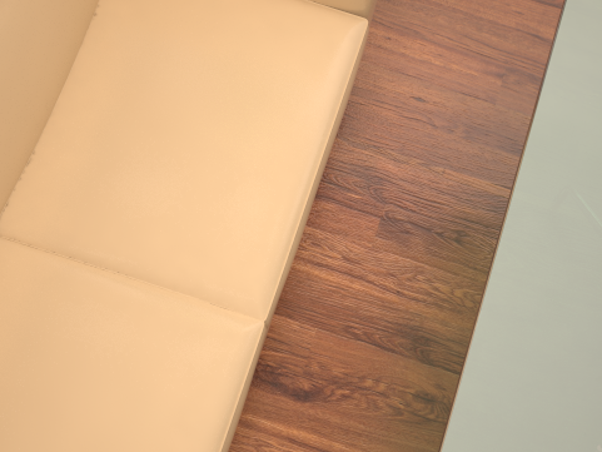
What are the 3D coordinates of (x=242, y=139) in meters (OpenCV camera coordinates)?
(-0.12, -0.18, 2.36)

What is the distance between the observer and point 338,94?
2458 millimetres

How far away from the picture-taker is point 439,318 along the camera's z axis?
271 centimetres

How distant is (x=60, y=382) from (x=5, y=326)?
0.54 ft

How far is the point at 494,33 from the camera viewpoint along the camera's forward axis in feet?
10.1

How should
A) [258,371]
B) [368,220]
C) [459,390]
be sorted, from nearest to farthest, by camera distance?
1. [459,390]
2. [258,371]
3. [368,220]

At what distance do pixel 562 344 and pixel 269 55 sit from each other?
35.2 inches

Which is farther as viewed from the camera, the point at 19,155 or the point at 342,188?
the point at 342,188

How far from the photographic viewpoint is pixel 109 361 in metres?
2.14

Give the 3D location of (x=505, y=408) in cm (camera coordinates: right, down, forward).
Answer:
(38, 34, 204)

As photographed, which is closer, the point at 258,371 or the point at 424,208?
the point at 258,371

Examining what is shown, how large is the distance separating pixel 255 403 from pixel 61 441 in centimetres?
62

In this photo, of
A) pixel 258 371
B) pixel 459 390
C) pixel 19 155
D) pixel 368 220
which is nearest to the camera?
pixel 459 390

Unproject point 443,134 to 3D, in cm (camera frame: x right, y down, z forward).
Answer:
(37, -23, 292)

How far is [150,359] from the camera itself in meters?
2.15

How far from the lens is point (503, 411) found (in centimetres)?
204

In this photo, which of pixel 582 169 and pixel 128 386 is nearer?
pixel 128 386

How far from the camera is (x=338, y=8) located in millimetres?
2563

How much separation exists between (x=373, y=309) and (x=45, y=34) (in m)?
1.01

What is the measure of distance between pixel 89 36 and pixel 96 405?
83 centimetres

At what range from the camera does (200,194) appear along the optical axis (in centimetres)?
231

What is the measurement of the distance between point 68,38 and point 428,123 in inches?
40.0

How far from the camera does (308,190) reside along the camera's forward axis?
2.36 metres
